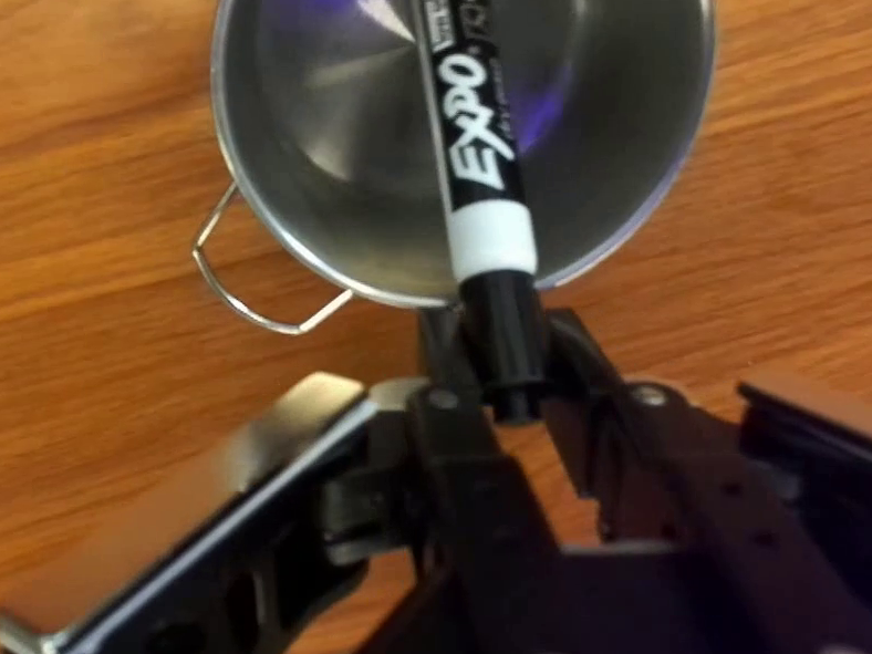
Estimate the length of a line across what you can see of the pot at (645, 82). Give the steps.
Actual size ≈ 9.5 cm
Opposite edges: (211, 89), (709, 89)
Size in the image = 709 − 211 = 498 px
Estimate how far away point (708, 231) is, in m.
0.233
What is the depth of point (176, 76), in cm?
21.0
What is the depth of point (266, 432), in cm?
11.9
